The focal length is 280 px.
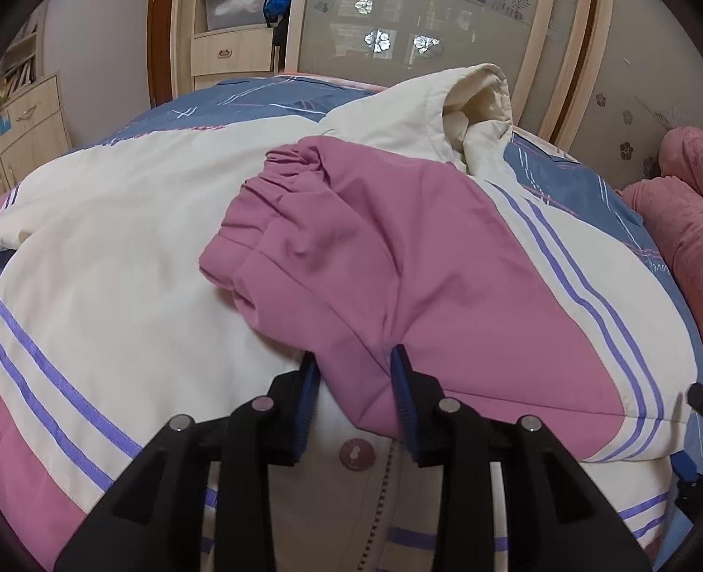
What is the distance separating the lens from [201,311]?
0.393 feet

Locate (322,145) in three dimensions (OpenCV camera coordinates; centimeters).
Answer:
(-1.8, -8.8, 15.9)

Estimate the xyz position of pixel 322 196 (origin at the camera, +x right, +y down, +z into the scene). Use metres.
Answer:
(-0.014, -0.044, 0.132)

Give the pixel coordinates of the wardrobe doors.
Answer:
(397, 35)

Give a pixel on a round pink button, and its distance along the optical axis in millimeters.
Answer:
(356,453), 99 millimeters

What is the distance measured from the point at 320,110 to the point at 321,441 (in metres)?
0.408

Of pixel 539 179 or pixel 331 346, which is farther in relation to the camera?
pixel 539 179

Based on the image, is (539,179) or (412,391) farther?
(539,179)

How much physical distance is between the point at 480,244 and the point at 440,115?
0.582 feet

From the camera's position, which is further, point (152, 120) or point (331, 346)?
point (152, 120)

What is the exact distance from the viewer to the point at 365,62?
0.697 metres

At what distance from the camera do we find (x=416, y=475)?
0.311 feet

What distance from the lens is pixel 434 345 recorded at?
0.114 meters

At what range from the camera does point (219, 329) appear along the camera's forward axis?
117mm

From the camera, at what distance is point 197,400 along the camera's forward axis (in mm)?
92

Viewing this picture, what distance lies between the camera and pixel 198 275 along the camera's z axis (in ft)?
0.433

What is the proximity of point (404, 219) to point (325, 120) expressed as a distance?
0.182m

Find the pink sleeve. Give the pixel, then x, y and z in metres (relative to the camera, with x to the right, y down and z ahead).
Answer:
(375, 247), at (0.011, -0.018, 0.130)

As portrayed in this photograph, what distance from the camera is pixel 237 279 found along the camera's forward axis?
11.1 cm

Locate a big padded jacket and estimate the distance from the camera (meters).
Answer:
[125, 275], 0.114 meters

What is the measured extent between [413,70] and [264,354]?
3.101ft
